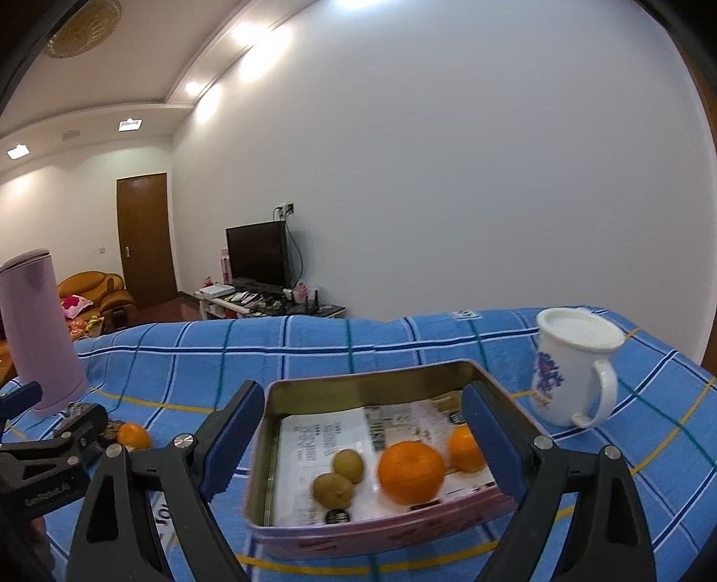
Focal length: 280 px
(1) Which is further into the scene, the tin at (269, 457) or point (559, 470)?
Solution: Of the tin at (269, 457) and point (559, 470), the one with the larger depth is the tin at (269, 457).
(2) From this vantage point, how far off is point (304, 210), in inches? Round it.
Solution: The estimated depth of point (304, 210) from the camera is 65 in.
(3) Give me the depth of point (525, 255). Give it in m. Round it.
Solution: The z-distance from the camera to point (525, 255) is 0.97 m.
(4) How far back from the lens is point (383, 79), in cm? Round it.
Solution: Measured from the camera, point (383, 79) is 107 cm away.
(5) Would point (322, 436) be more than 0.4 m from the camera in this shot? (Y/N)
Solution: N.
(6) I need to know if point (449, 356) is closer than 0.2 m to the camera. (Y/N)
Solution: N.
